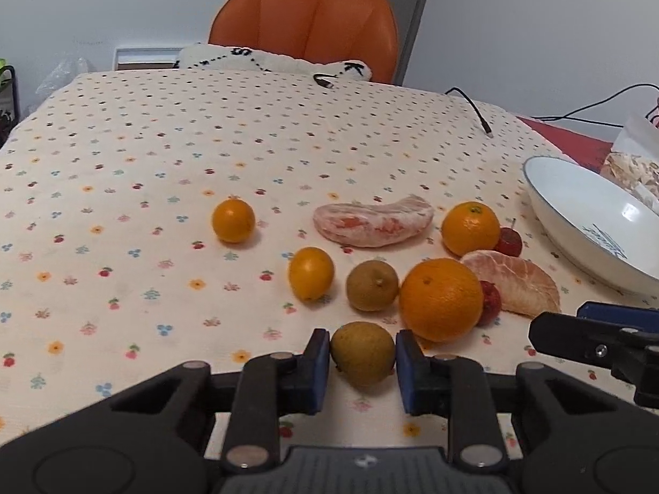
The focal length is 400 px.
Approaching the peeled pomelo segment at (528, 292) to sweep it apart from the brown-green kiwi-like fruit at (361, 347): come at it from the right or left, in camera terms?
left
Is the left half of the image free of the part of the white plate at (602, 228)?
yes
If this photo were mirrored left-to-right, would the brown-green kiwi-like fruit at (361, 347) then appear to the right of the peeled pomelo segment?
yes
Flicking between left and right images of a stereo camera here, which would appear to jump less: the brown-green kiwi-like fruit at (361, 347) or the peeled pomelo segment?
the peeled pomelo segment
